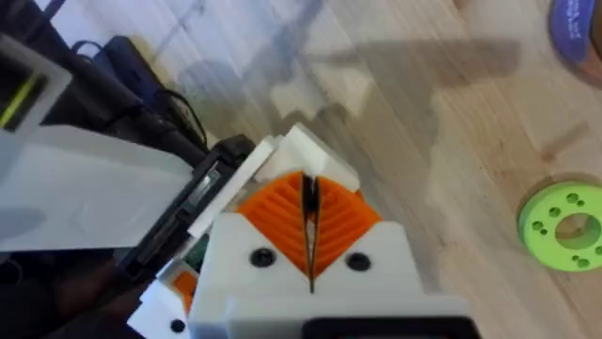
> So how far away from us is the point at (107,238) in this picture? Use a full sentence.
The distance between the camera and the point at (107,238) comes out to 0.180 m.
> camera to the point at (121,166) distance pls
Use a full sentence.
In camera coordinates, the point at (121,166) has a depth of 0.163 m.
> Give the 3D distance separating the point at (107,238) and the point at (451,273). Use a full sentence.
The 3D distance between the point at (107,238) and the point at (451,273) comes to 0.342 m.
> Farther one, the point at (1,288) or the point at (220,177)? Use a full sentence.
Comparing the point at (220,177) and the point at (1,288), the more distant object is the point at (1,288).
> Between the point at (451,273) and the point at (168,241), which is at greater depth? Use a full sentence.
As for the point at (451,273) and the point at (168,241), the farther away is the point at (451,273).
